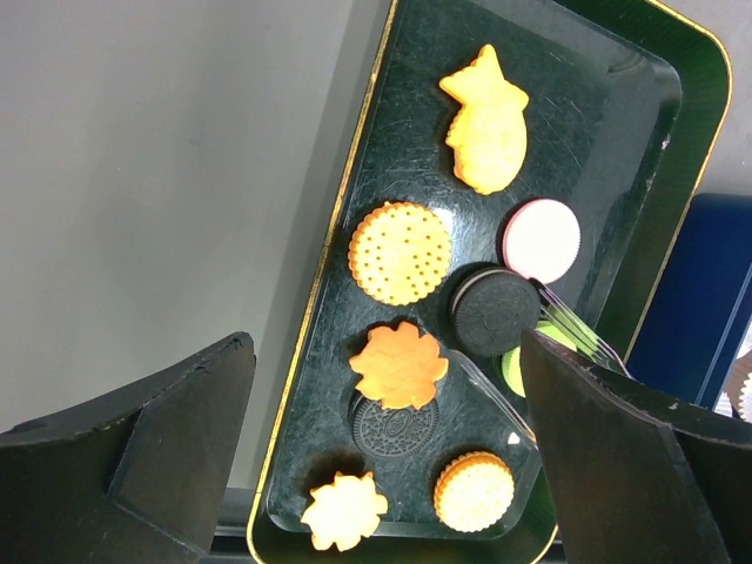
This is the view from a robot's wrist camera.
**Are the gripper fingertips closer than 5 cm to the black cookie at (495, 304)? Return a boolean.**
False

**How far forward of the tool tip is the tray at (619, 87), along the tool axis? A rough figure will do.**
Approx. 15 cm

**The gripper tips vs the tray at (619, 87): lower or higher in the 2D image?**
Lower

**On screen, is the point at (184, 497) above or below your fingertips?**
Below

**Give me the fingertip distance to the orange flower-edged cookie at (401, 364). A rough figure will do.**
Approx. 7 cm

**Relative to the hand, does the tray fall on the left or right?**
Right

